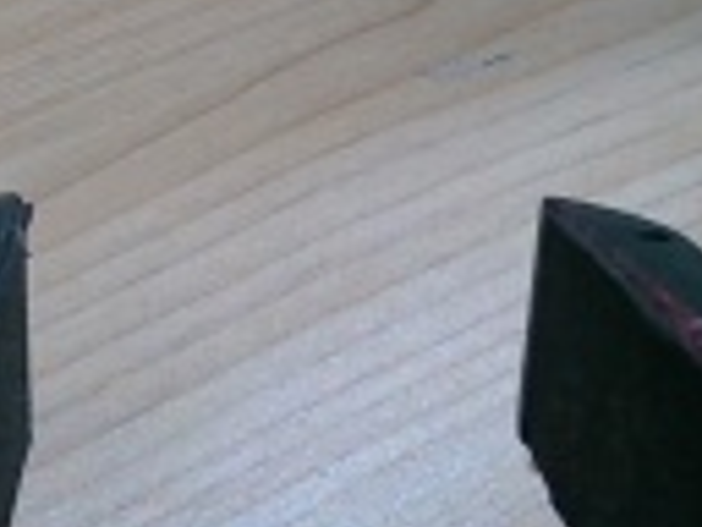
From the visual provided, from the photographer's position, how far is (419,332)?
175mm

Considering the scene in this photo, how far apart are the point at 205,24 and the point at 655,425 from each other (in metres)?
0.154

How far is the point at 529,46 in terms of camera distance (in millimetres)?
226

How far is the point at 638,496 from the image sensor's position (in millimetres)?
88

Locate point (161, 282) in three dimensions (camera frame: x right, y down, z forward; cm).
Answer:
(-2.9, 0.3, 17.6)

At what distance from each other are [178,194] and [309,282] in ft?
0.089

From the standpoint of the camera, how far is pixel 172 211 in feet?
0.612

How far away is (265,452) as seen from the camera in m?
0.158

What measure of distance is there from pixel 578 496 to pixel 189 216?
0.101 meters

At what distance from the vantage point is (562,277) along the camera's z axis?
0.101m

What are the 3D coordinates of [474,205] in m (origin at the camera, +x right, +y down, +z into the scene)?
(0.019, -0.009, 0.195)

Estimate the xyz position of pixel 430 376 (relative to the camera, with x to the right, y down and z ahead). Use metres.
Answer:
(0.010, 0.016, 0.170)

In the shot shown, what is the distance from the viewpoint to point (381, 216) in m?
0.191

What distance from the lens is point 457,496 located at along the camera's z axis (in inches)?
6.19

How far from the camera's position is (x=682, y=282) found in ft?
0.295
